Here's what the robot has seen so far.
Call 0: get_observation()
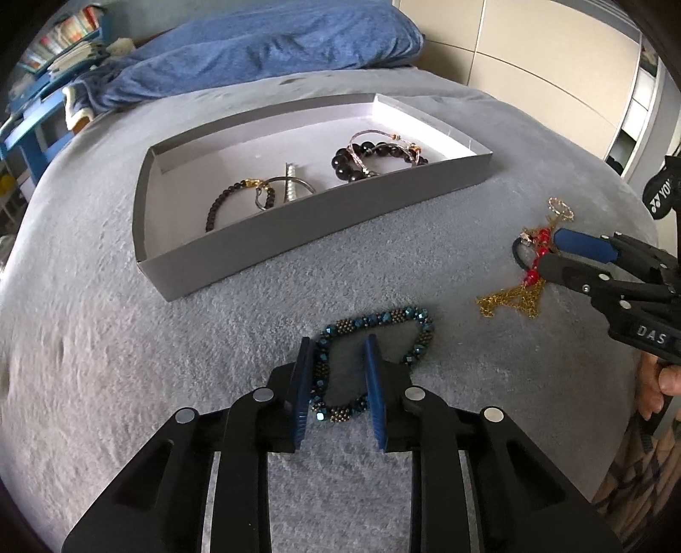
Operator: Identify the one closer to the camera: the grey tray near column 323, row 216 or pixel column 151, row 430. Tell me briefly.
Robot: Should be pixel column 151, row 430.
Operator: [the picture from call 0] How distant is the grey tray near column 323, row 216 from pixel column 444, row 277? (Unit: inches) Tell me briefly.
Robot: Roughly 3.2 in in a straight line.
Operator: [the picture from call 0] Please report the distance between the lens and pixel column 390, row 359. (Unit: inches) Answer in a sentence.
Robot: The camera is 4.7 in from pixel column 390, row 359.
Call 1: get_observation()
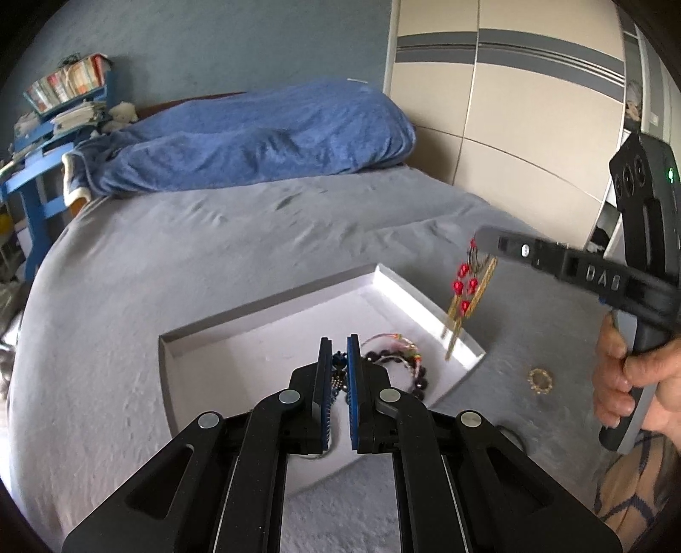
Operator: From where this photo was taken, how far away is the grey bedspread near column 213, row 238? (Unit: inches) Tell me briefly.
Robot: Looks like 17.9 in.
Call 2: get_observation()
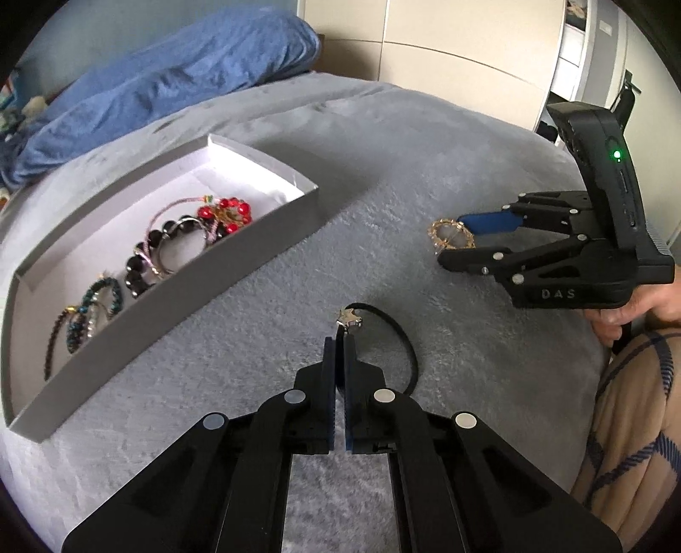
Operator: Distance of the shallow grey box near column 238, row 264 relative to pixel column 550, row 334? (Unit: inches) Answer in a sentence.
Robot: That's roughly 8.3 in.
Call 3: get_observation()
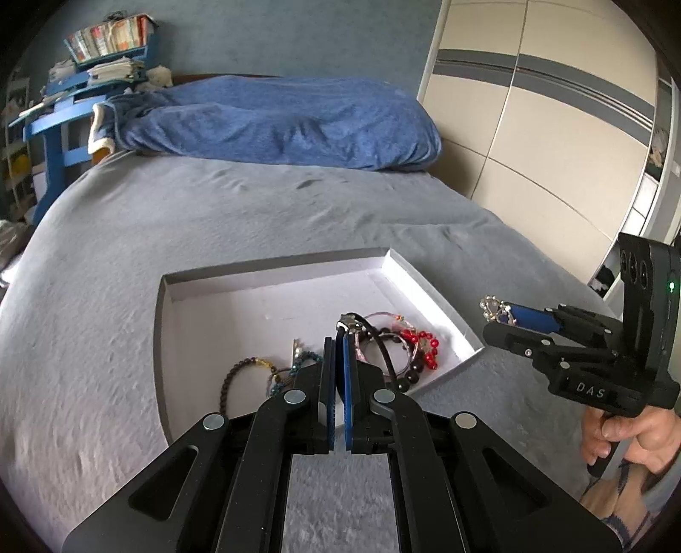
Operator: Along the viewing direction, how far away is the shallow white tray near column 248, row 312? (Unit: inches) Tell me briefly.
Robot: Looks like 10.3 in.
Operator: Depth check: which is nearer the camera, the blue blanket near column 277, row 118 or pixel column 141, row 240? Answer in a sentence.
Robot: Pixel column 141, row 240 is closer.
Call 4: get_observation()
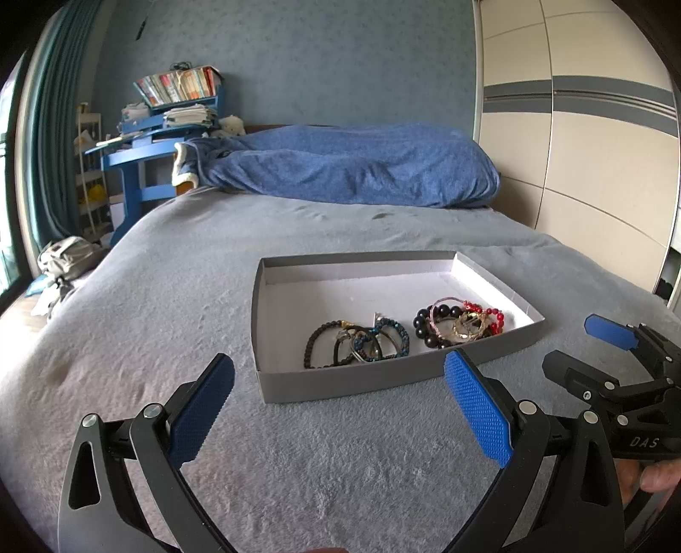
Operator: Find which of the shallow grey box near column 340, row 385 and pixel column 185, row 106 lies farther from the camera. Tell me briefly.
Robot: Looks like pixel column 185, row 106.
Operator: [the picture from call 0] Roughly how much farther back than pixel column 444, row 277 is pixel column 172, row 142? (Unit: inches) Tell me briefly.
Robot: Something like 2.1 in.
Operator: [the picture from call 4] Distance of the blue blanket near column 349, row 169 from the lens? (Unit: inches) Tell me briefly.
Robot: About 37.8 in.
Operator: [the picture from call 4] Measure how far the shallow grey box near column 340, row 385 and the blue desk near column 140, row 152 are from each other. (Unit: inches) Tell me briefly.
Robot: Roughly 63.2 in in a straight line.
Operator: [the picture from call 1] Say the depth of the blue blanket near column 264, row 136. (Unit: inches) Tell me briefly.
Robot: Depth: 31.8 in.
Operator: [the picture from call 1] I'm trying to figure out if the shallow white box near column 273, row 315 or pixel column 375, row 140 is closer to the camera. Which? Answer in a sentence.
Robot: The nearer one is the shallow white box near column 273, row 315.
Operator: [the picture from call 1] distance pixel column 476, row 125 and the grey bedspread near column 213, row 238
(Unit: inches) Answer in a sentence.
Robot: That's roughly 57.9 in.
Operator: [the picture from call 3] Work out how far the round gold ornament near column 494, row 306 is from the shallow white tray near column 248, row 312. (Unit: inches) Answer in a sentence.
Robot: They're about 9.2 in apart.
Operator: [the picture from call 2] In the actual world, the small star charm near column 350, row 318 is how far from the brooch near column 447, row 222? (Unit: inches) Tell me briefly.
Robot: About 5.0 in.
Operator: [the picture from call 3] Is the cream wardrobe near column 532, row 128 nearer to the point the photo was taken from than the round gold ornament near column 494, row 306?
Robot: nope
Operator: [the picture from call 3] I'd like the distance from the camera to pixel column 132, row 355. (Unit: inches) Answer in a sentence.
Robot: I'd say 7.2 in.
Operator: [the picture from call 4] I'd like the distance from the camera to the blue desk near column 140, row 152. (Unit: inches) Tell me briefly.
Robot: 39.9 in, roughly.
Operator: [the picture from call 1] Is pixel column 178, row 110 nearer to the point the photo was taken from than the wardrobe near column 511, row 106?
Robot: yep
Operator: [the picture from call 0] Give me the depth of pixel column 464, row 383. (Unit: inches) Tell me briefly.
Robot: Maybe 4.3 in.
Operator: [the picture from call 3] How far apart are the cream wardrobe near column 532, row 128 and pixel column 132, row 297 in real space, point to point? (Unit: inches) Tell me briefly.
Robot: About 65.9 in, straight-line.
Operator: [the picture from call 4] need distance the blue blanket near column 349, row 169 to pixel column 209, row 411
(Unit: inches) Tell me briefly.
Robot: Roughly 39.7 in in a straight line.
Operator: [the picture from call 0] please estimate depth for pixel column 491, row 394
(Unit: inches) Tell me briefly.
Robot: About 4.1 in.
